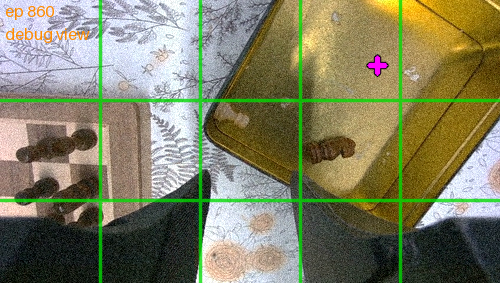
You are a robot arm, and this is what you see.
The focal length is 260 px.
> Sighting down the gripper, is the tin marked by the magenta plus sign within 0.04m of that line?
no
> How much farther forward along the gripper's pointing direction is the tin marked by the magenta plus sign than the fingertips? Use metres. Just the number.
0.103
